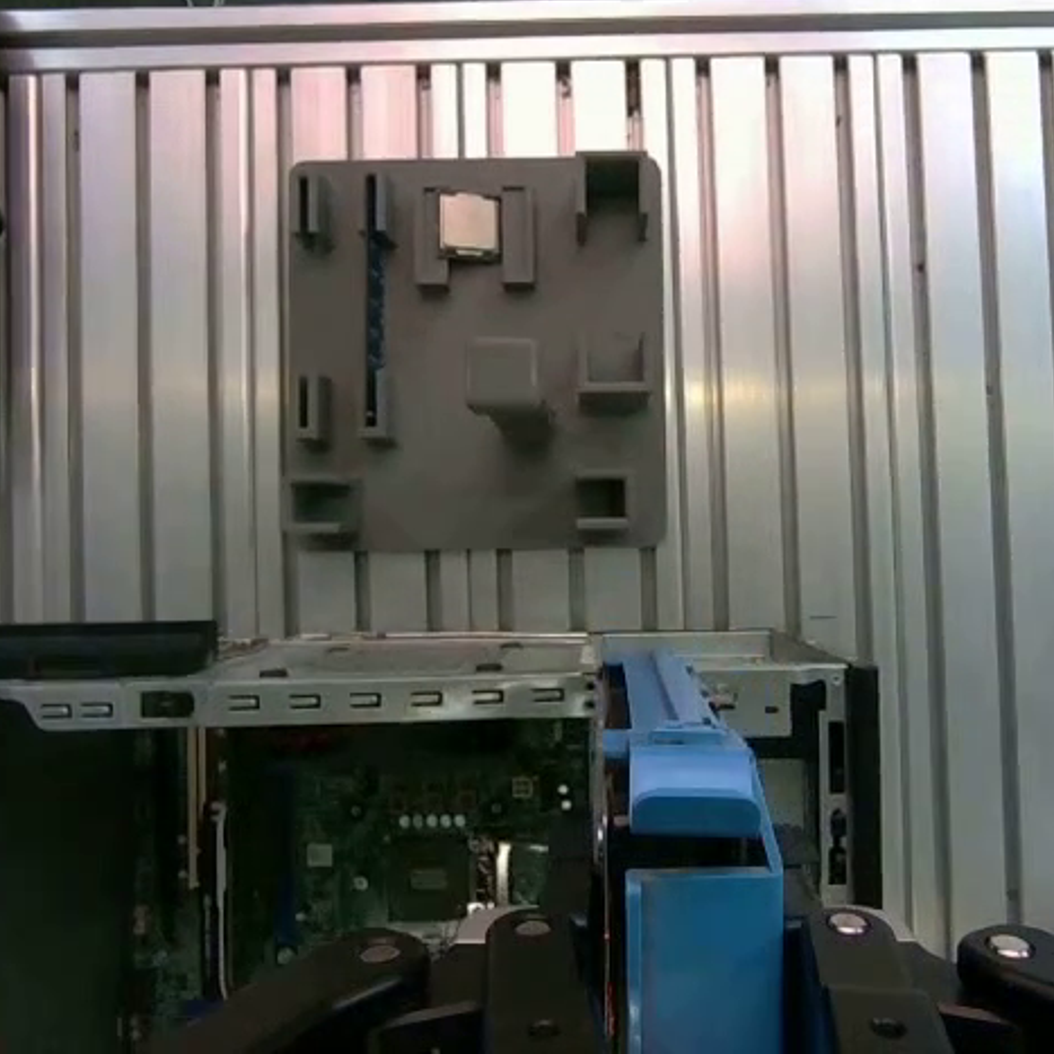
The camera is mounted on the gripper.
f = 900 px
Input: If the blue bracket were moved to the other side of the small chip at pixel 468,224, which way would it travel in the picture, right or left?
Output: Left
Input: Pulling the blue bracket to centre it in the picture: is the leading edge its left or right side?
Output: Left
